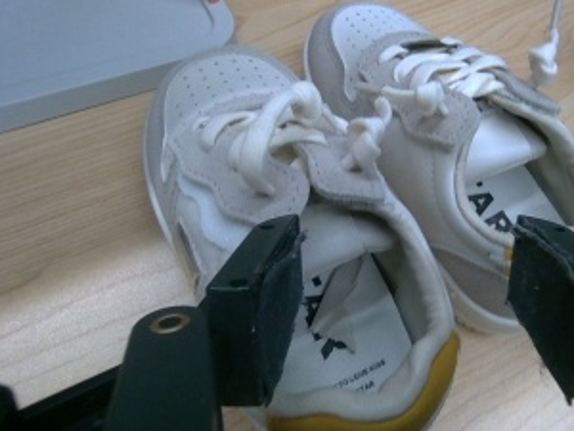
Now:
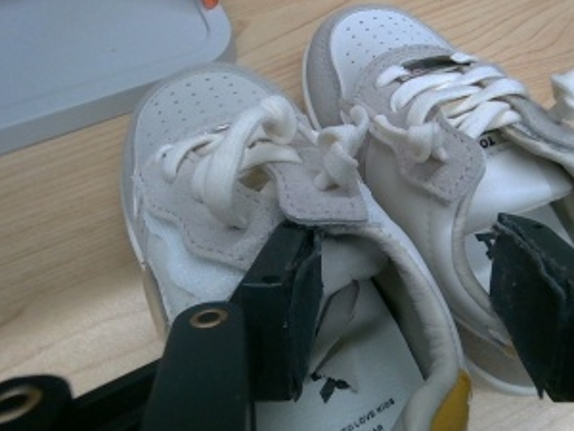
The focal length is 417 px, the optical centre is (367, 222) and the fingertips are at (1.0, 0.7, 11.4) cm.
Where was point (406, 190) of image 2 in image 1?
[412, 145]
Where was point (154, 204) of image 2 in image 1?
[189, 168]
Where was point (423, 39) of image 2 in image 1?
[414, 28]
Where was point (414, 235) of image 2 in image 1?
[419, 187]
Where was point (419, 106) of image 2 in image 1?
[421, 73]
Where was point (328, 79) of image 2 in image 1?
[331, 61]
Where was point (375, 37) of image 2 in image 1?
[372, 25]
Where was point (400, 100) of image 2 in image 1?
[402, 71]
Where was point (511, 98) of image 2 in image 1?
[495, 70]
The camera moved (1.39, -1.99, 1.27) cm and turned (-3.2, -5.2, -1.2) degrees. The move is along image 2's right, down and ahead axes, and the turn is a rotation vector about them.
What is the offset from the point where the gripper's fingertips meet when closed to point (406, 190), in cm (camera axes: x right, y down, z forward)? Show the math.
Same point in image 1: (412, 145)
Lens distortion: small
Without the rotation = (412, 145) rotated by (3.2, 5.2, 1.2) degrees = (453, 121)
Shift in y = 121 - 190 = -69 px
Pixels from centre = 121 - 222 = -101 px
Depth = (focal length * move down - pixels from centre * move ahead) / shift = (417 * (-1.99) - (-101) * 1.27) / (-69) = (-829.83 - (-128.27)) / (-69) = -701.56 / (-69) = 10.2 cm
Right of the camera = (x - centre x) * depth / focal length = (406 - 367) * 10.2 / 417 = 1.0 cm
Down from the camera = (y - centre y) * depth / focal length = (190 - 222) * 10.2 / 417 = -0.8 cm
From the fingertips = (right, down, depth) - fingertips = (1.0, -0.8, 10.2) - (1.0, 0.7, 11.4) = (0.0, -1.5, -1.2) cm
Is that point where the fingertips would close? no
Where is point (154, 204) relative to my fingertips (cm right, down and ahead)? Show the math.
Same point in image 1: (189, 168)
Lens distortion: small
Without the rotation = (189, 168) rotated by (3.2, 5.2, 1.2) degrees = (232, 143)
Shift in x = 232 - 154 = 78 px
Pixels from centre = 232 - 367 = -135 px
Depth = (focal length * move right - pixels from centre * move ahead) / shift = (417 * 1.39 - (-135) * 1.27) / 78 = (579.63 - (-171.45)) / 78 = 751.08 / 78 = 9.6 cm
Right of the camera = (x - centre x) * depth / focal length = (154 - 367) * 9.6 / 417 = -4.9 cm
Down from the camera = (y - centre y) * depth / focal length = (204 - 222) * 9.6 / 417 = -0.4 cm
From the fingertips = (right, down, depth) - fingertips = (-4.9, -0.4, 9.6) - (1.0, 0.7, 11.4) = (-5.9, -1.1, -1.8) cm
Is that point where the fingertips would close? no
